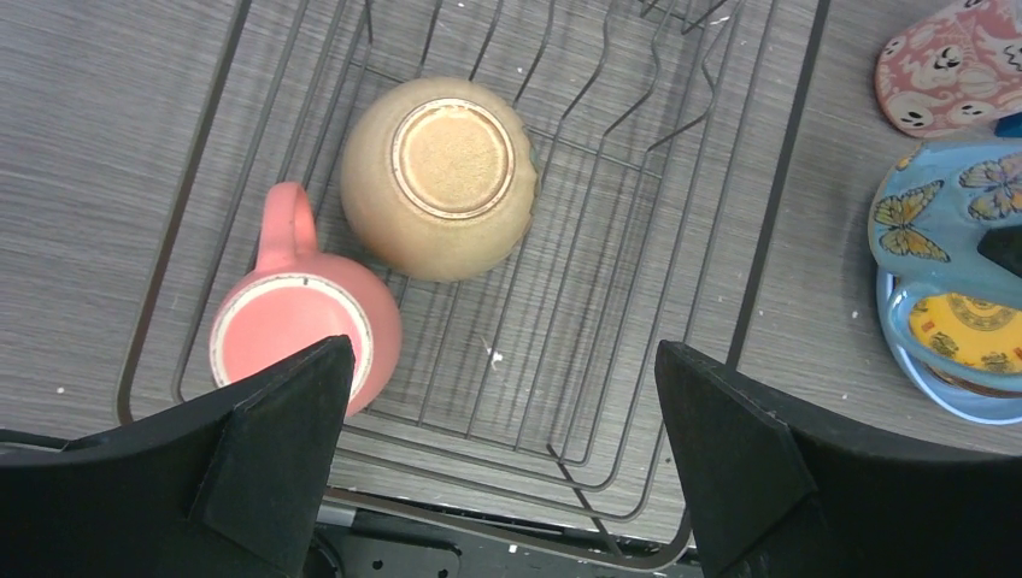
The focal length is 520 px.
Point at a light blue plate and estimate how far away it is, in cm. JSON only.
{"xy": [985, 410], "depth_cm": 38.0}
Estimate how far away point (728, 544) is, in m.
0.10
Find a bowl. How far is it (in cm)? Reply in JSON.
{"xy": [438, 169], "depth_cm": 24.7}
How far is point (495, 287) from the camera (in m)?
0.34
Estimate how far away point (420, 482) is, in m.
0.33
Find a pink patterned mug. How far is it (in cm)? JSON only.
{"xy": [949, 65], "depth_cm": 33.9}
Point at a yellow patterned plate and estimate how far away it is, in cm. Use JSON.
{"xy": [967, 328], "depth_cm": 38.8}
